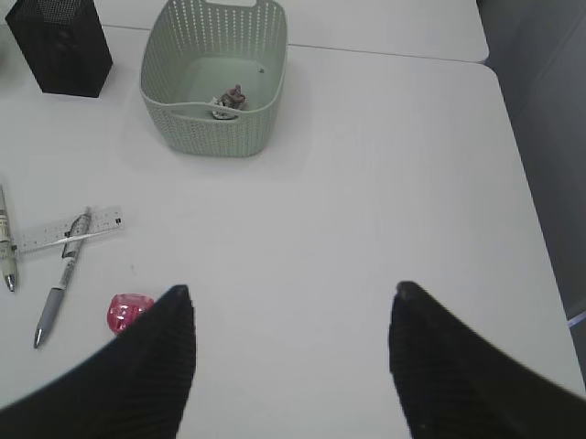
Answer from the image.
Input: Could you estimate how far the ruler near (x=53, y=233) is from the fingertips of the gripper (cm)? Format: JSON
Output: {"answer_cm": 42.5}
